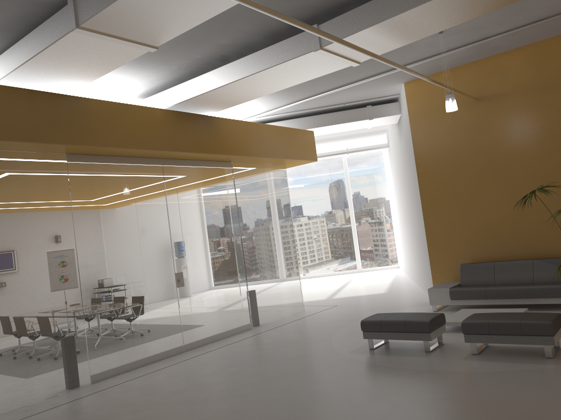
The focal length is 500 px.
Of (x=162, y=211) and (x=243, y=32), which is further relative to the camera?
(x=162, y=211)

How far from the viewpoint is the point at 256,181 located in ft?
33.9

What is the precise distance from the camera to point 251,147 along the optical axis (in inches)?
378

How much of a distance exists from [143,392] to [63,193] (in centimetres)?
296

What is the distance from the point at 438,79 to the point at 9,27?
24.5ft

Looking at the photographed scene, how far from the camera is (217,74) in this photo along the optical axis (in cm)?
748

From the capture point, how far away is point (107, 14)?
4.92 meters

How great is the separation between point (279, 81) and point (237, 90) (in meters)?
0.69

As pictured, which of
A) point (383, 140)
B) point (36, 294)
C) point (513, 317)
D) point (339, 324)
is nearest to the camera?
point (513, 317)

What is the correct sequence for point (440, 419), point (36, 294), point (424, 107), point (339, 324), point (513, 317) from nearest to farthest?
point (440, 419) < point (513, 317) < point (36, 294) < point (339, 324) < point (424, 107)

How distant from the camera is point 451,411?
4402 mm

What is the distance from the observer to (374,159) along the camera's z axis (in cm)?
1831

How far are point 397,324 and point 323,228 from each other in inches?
469

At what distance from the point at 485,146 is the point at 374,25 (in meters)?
4.52

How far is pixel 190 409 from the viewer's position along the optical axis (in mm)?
5344

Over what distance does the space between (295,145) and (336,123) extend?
1.45 metres

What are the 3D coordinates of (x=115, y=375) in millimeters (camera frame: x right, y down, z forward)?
(-2414, 2426, 7292)

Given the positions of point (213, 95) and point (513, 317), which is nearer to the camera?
point (513, 317)

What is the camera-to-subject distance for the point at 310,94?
10.2 m

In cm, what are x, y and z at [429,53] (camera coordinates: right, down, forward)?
(258, -270, 864)

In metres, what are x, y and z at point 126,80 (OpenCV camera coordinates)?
(-2.47, -2.07, 8.00)

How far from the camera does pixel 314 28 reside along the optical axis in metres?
5.14

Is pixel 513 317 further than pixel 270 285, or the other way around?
pixel 270 285
